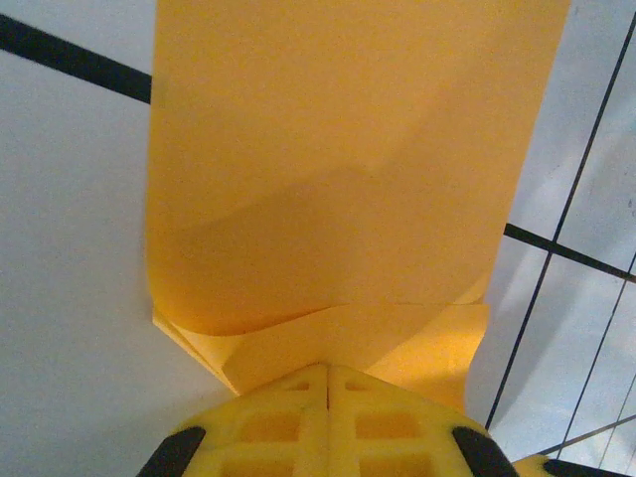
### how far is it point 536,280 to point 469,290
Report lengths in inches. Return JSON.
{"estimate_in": 1.8}

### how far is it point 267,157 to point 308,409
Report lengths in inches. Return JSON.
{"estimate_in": 1.8}

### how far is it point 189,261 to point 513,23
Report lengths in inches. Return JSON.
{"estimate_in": 3.9}

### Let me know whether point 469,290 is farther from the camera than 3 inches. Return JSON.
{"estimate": true}

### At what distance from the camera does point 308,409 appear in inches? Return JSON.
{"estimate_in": 2.7}

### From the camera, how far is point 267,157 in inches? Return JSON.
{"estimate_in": 2.8}

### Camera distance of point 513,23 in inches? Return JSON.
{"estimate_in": 3.9}

